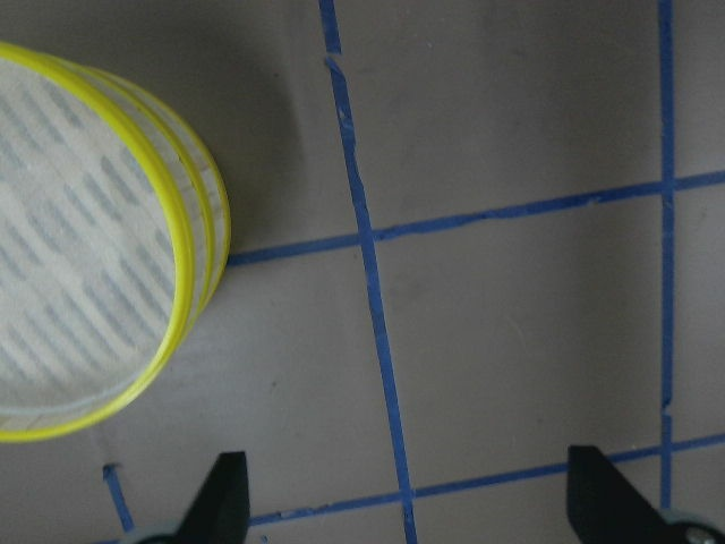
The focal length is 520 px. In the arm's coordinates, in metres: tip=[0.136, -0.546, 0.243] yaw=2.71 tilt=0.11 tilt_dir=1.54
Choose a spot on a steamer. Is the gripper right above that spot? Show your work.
Steamer: at (85, 283)
Spot straight below the gripper: (367, 283)
Offset right in the image: about -0.174 m
Offset up in the image: about 0.023 m
Image right, in the arm's axes = (cos(yaw), sin(yaw)) = (cos(2.71), sin(2.71)) = (-0.908, 0.418)
Image up, in the arm's axes = (-sin(yaw), cos(yaw)) = (-0.418, -0.908)
Move = offset right * image right + offset up * image up = -0.174 * (-0.908, 0.418) + 0.023 * (-0.418, -0.908) = (0.148, -0.094) m
New position = tip + move = (0.136, -0.546) + (0.148, -0.094) = (0.284, -0.640) m
Distance to move = sqrt(0.148^2 + (-0.094)^2) = 0.175 m
Lined up (within 0.02 m)? 0.175 >= 0.02, so no
